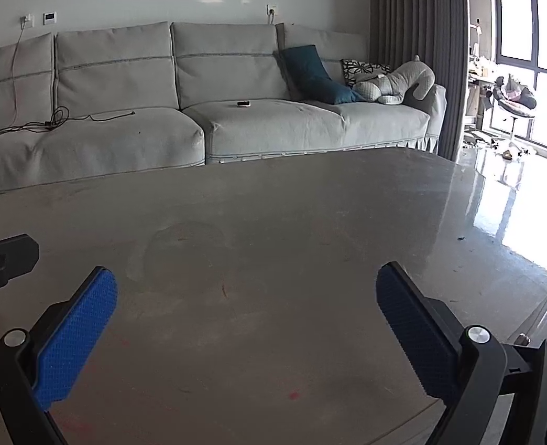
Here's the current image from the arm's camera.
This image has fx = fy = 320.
Work out which of point (323, 122) and the plush toy @ (396, 82) is closer to the camera. Reply in plain English.
Of point (323, 122) and the plush toy @ (396, 82), the lower depth value goes to point (323, 122).
Let me know the depth of the long grey sofa @ (168, 118). Give it in m. Reply in plain English.
The long grey sofa @ (168, 118) lies at roughly 1.27 m from the camera.
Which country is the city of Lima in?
Peru
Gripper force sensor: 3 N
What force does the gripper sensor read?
3 N
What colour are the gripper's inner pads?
Blue
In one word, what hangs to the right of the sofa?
Curtain
Depth of point (329, 228) from the viewer (m)? Reply in plain English.
In camera coordinates, point (329, 228) has a depth of 0.50 m.
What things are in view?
A sofa with cushions, a plush toy, a phone-like object, a black cable, a curtain, a chair and a shiny brown surface are in view, along with the gripper's fingers.
Camera-to-point (270, 7) range (m)? Reply in plain English.
The picture puts point (270, 7) at a depth of 1.91 m.
